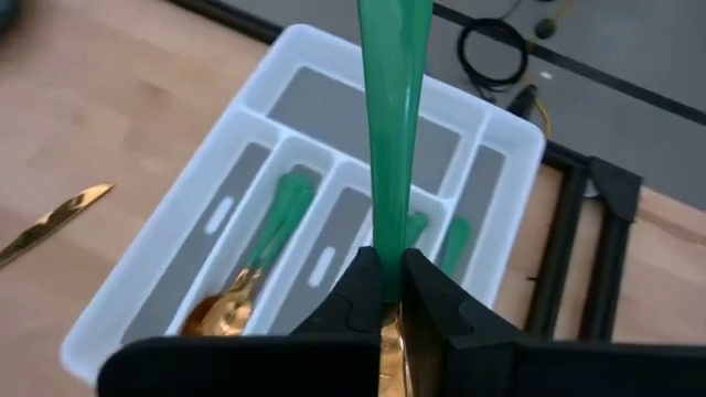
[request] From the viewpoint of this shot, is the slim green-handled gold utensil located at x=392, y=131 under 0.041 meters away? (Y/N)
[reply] N
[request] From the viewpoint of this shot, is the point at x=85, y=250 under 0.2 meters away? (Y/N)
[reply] N
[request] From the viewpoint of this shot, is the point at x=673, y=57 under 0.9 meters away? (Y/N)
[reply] N
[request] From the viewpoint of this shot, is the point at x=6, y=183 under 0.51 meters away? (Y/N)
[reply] Y
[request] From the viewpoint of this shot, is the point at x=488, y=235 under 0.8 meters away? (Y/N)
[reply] Y
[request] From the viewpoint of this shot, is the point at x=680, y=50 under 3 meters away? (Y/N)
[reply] Y
